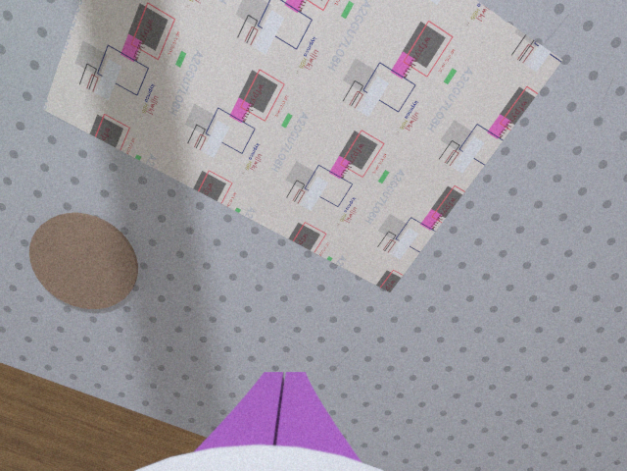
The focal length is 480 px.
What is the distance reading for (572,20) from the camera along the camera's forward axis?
0.313m

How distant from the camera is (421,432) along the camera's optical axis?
1.506 ft

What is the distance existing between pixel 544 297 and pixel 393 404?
0.166 metres

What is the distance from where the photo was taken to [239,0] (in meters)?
0.312

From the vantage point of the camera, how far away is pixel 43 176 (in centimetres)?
36.2

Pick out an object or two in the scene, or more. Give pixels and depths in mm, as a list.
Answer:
- coaster (83, 260): 386 mm

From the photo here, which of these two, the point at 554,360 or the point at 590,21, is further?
the point at 554,360

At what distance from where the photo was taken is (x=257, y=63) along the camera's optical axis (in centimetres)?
32.7

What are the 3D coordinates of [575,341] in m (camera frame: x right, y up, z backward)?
(0.227, -0.092, -0.414)

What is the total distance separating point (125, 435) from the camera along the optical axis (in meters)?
1.655

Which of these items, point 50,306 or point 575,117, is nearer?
point 575,117

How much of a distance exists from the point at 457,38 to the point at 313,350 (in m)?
0.272

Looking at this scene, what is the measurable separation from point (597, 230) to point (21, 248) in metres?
0.459

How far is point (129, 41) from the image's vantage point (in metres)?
0.323

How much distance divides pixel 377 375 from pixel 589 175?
23.9 cm

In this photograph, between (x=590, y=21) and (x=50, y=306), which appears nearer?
(x=590, y=21)

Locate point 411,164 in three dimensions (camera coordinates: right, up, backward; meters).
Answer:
(0.073, 0.053, -0.353)

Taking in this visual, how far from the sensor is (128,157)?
0.355 metres
